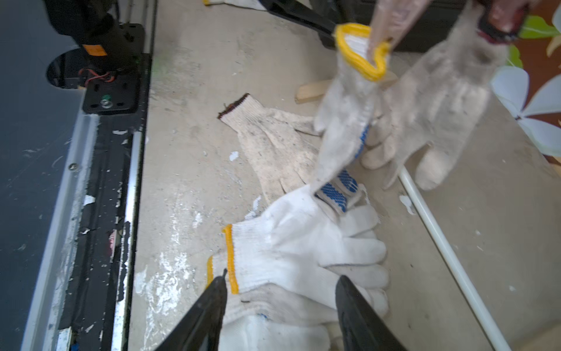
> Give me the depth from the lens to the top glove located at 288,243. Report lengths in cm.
23.5 cm
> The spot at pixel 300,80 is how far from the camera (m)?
0.382 m
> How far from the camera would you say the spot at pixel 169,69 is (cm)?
35.7 cm
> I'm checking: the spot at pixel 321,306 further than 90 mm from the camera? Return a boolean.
True
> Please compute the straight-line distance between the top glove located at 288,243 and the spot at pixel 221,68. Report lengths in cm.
32.1 cm
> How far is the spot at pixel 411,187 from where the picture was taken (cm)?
31.2 cm
